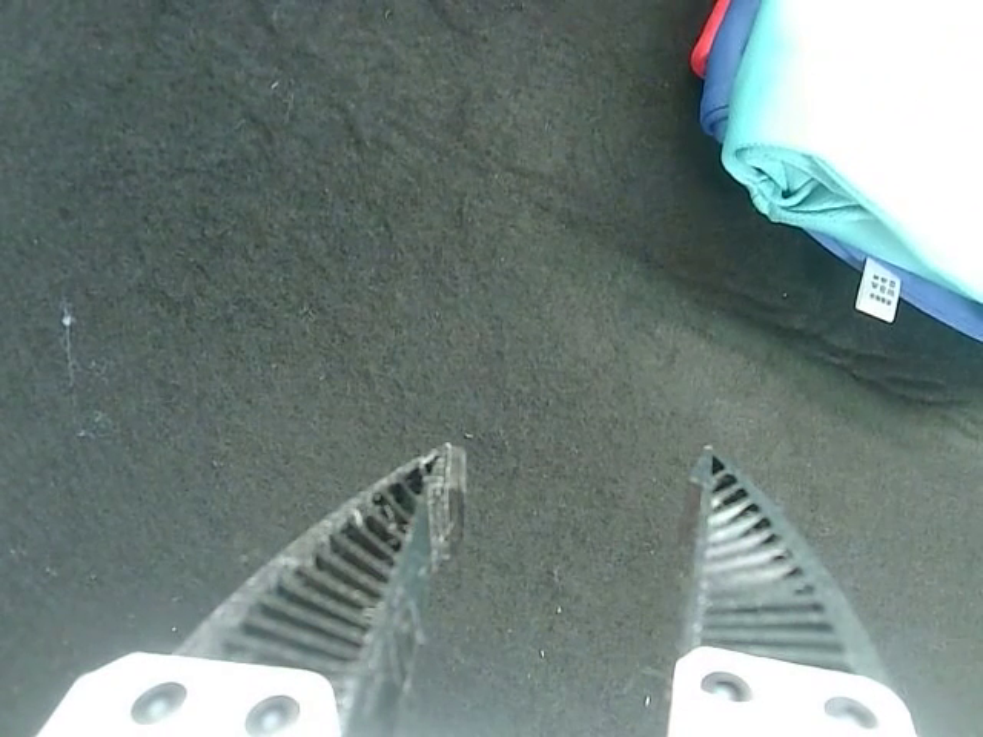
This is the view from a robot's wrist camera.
Tell me if the label would slide into a 31 millimetres opening without touching the sides. Answer yes or no.
Answer:
yes
So how far away from us is the label in this picture? Reply in plain English.
Answer:
It's about 234 millimetres away.
